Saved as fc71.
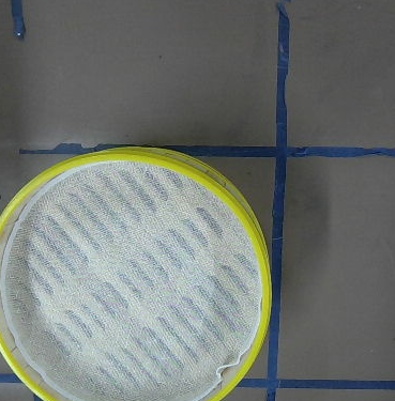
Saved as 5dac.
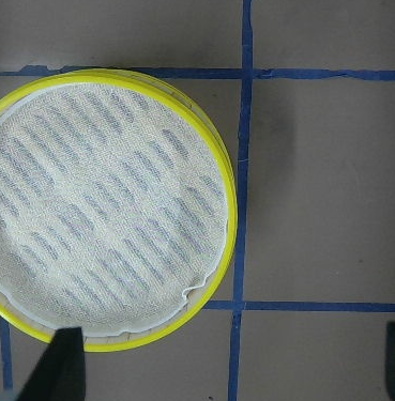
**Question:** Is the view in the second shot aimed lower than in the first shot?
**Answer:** Yes

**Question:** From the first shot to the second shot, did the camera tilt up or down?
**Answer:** Down

